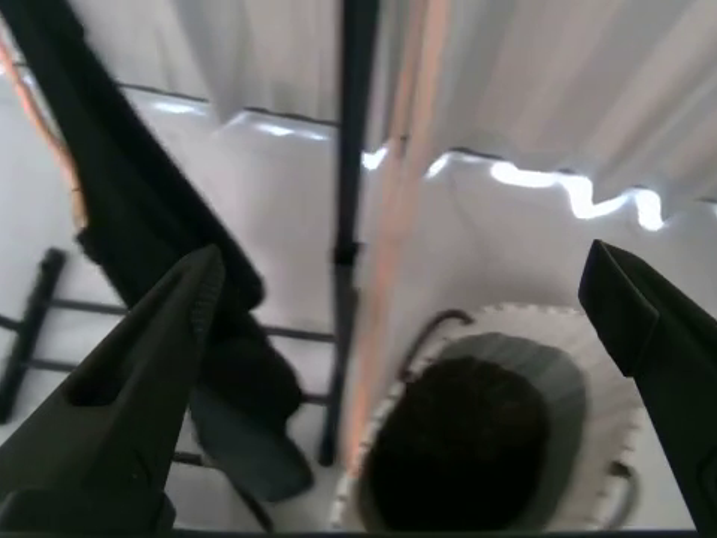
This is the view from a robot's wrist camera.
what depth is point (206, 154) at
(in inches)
About 51.1 in
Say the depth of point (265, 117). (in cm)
About 132.6 cm
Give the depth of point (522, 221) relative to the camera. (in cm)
About 126.3 cm
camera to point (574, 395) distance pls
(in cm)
About 86.0 cm
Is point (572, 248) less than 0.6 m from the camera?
No
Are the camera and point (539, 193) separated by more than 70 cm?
Yes
